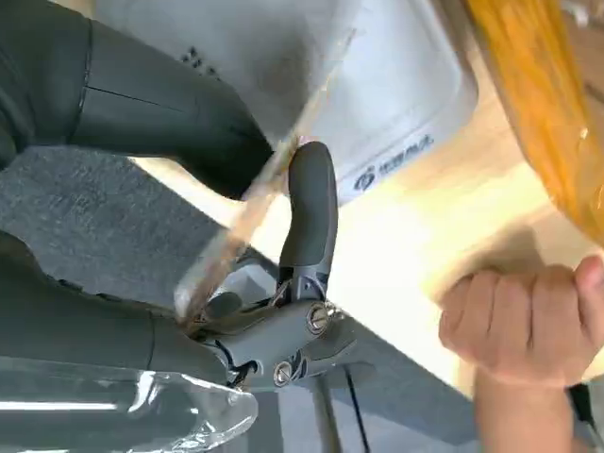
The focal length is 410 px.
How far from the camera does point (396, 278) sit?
0.28 meters

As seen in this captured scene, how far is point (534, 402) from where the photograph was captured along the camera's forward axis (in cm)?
33.3

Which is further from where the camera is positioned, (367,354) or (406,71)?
(367,354)

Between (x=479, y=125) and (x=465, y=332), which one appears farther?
(x=465, y=332)

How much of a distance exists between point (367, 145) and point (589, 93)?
73 mm

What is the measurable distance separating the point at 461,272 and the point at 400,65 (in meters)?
0.18

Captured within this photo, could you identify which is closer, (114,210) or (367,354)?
(114,210)

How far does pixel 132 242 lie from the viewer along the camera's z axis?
4.125 feet

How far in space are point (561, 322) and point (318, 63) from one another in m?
0.22

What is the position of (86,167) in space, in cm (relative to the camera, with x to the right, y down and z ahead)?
(-57.7, -15.8, 105.2)

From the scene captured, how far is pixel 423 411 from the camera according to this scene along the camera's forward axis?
2.85 meters

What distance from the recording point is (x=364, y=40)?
0.446ft

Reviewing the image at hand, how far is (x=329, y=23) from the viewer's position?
0.13m

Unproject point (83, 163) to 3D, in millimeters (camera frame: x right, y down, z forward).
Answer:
(-581, -167, 1045)

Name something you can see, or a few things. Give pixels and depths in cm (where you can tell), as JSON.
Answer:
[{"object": "sensor", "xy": [387, 105], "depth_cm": 15.3}, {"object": "thin card", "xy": [251, 212]}]

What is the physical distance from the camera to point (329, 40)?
0.14 metres

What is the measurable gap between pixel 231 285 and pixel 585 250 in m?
1.20

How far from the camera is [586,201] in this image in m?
0.16
